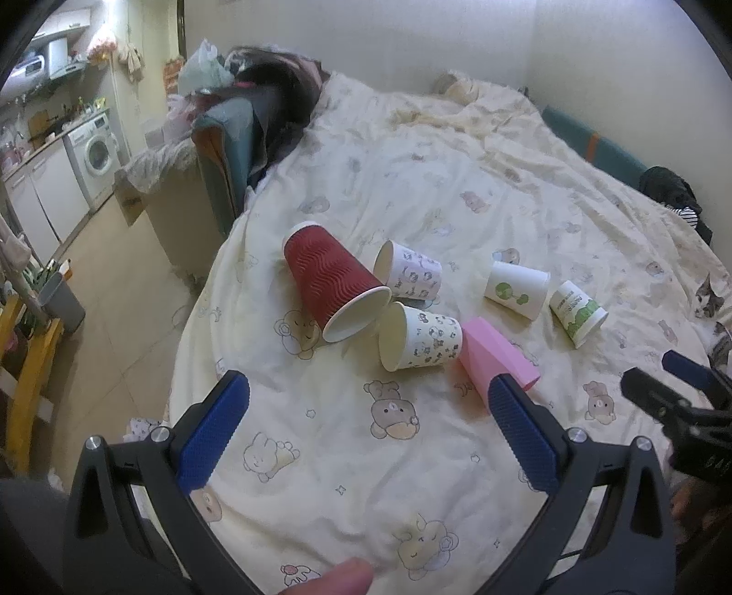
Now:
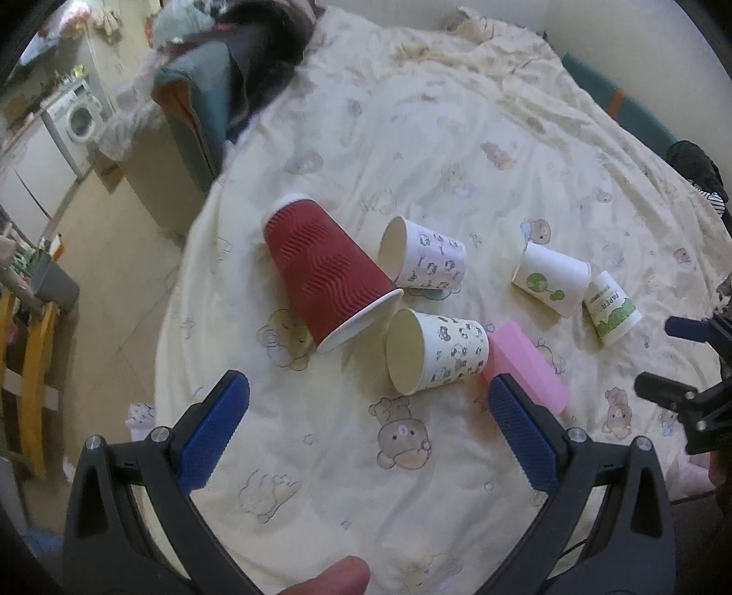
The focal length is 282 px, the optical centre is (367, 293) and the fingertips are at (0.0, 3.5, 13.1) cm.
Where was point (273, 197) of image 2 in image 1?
[290, 227]
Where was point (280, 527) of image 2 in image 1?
[279, 489]
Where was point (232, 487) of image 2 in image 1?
[237, 444]
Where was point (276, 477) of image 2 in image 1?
[279, 442]
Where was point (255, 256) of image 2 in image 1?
[276, 269]
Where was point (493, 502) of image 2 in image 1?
[481, 474]
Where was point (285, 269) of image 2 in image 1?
[299, 276]
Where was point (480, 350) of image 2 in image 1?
[454, 334]
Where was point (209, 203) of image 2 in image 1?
[237, 229]
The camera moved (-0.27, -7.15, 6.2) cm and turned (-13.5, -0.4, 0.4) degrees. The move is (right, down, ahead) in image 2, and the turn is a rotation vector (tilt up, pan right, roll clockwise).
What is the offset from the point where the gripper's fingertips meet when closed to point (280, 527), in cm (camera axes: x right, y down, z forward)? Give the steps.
Same point in image 1: (279, 489)
Lens distortion: too large to triangulate
Depth ~ 16.1 cm
Right of the camera ~ -7.0 cm
Down from the camera ~ 18.9 cm
From the fingertips = (right, down, depth) - fingertips = (-7.0, 18.9, 16.1) - (0.0, 3.5, 13.1) = (-7.0, 15.4, 3.0) cm
If I closed now, would that point be between the fingertips? no
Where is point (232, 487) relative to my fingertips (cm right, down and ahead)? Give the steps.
Same point in image 1: (237, 444)
Lens distortion: too large to triangulate
Depth ~ 16.4 cm
Right of the camera ~ -10.7 cm
Down from the camera ~ 15.2 cm
From the fingertips = (right, down, depth) - fingertips = (-10.7, 15.2, 16.4) - (0.0, 3.5, 13.1) = (-10.7, 11.7, 3.3) cm
If I closed now, would that point be between the fingertips? no
